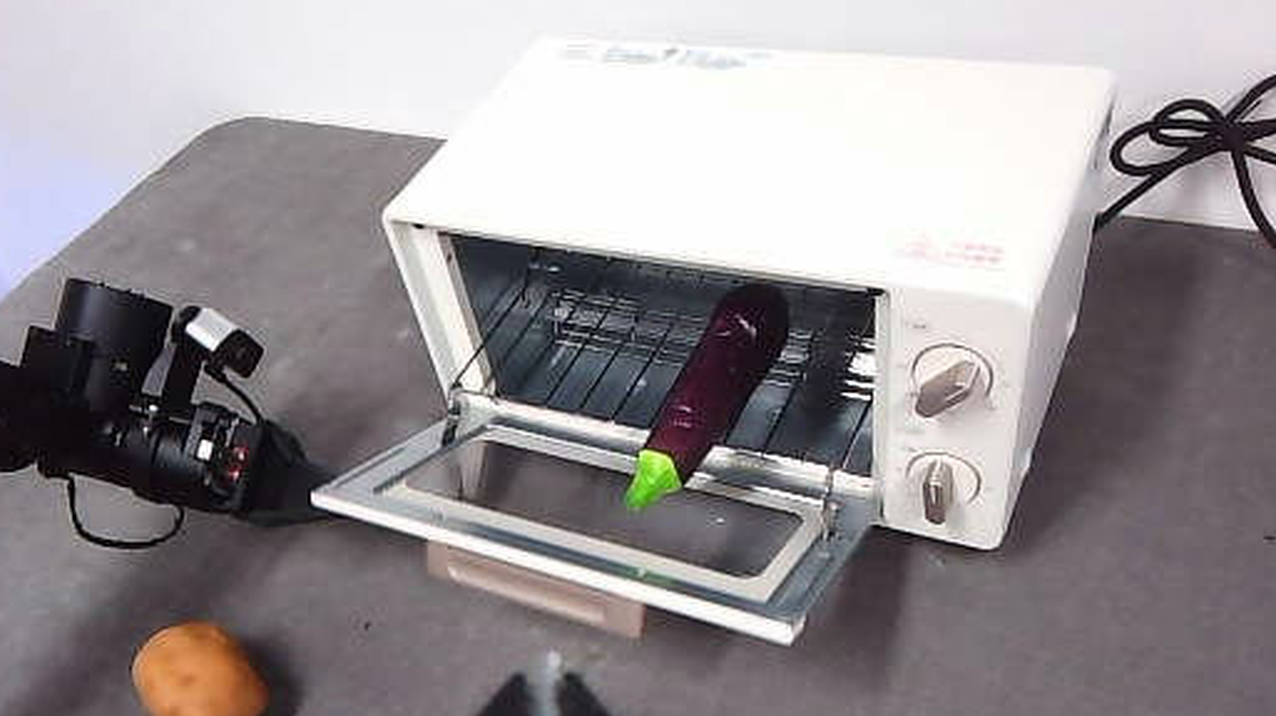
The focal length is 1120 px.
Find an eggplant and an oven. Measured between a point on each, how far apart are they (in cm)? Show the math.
Eggplant: at (715, 384), depth ≈ 62.4 cm
Oven: at (827, 165), depth ≈ 59.7 cm
Gap across the image ≈ 12.6 cm
Depth gap = 62.4 − 59.7 = 2.7 cm
Straight-line distance = √(gap across the image² + depth gap²) = √(12.6² + 2.7²) = 12.9 cm
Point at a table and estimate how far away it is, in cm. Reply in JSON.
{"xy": [1078, 687], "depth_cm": 58.9}
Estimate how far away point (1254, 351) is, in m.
0.727
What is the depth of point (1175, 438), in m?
0.690
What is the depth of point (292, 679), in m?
0.681
